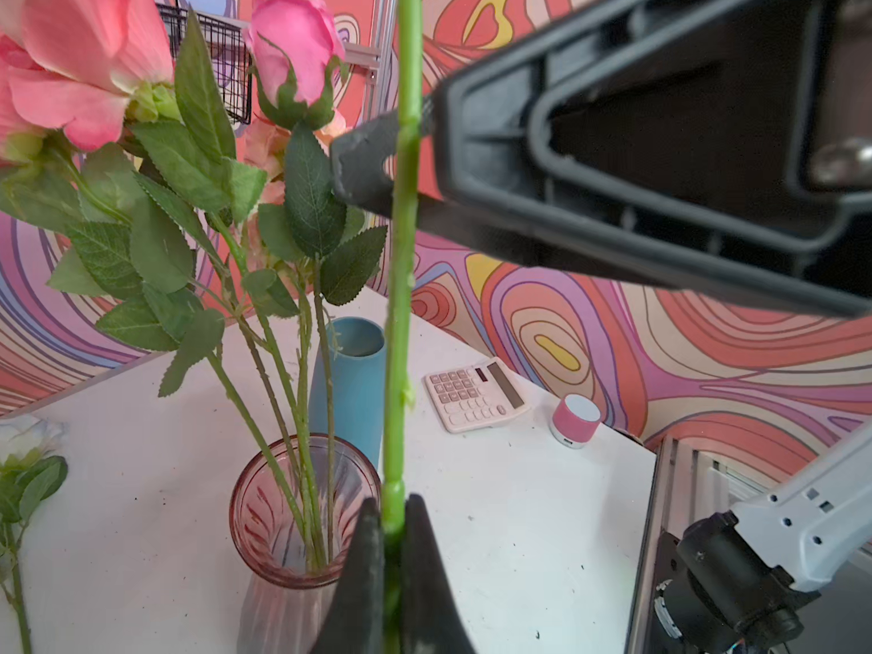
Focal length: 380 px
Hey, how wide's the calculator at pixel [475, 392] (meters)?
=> 0.142 meters.
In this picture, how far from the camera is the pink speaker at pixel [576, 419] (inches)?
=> 23.1 inches.
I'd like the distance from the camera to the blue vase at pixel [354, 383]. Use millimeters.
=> 381 millimeters.
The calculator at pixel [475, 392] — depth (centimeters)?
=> 64.5 centimeters.
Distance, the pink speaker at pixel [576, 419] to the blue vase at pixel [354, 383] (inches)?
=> 15.6 inches.
